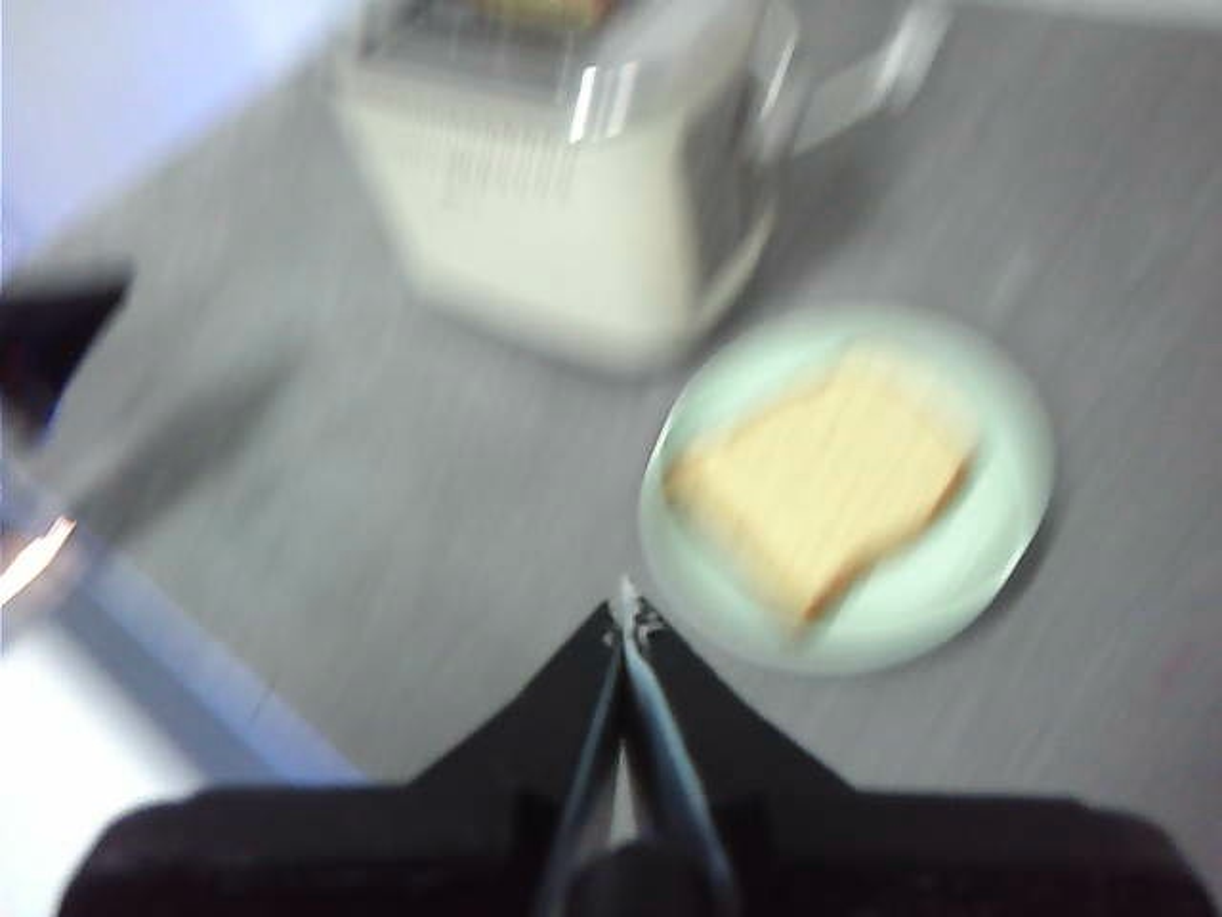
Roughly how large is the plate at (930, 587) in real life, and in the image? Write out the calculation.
True size ≈ 19.8 cm
Edges: (671, 413), (1016, 562)
Size in pixels = √((1016 − 671)² + (562 − 413)²) = 376 px
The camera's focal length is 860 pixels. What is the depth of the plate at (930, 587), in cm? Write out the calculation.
Distance from the camera = focal length × true size / size in pixels = 860 × 19.8 / 376 = 45.3 cm
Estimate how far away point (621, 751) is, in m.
0.121
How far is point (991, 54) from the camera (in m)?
0.696
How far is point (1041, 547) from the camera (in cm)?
43.3
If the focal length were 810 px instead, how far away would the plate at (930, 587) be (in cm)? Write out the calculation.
Distance from the camera = focal length × true size / size in pixels = 810 × 19.8 / 376 = 42.7 cm
